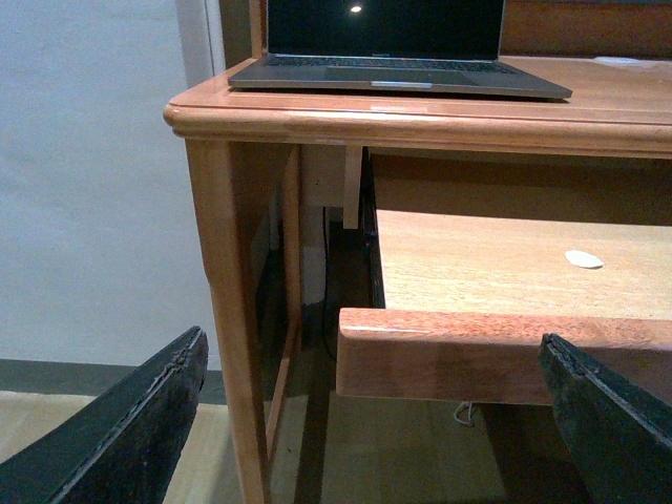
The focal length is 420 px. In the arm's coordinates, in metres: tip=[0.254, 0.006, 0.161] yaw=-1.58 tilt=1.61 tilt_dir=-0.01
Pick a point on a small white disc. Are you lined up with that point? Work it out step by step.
Small white disc: pixel (585, 259)
Where the gripper would land, going straight down: below the image
Offset right in the image: about 0.169 m
Offset up in the image: about 0.178 m
Image right, in the arm's axes = (cos(yaw), sin(yaw)) = (cos(-1.58), sin(-1.58)) = (-0.009, -1.000)
Image up, in the arm's axes = (-sin(yaw), cos(yaw)) = (1.000, -0.009)
Move = offset right * image right + offset up * image up = 0.169 * (-0.009, -1.000) + 0.178 * (1.000, -0.009) = (0.176, -0.171) m
Goal = tip + move = (0.254, 0.006) + (0.176, -0.171) = (0.430, -0.165) m
Length of the move = sqrt(0.176^2 + (-0.171)^2) = 0.245 m
Lined up (within 0.02 m)? 0.245 >= 0.02, so no
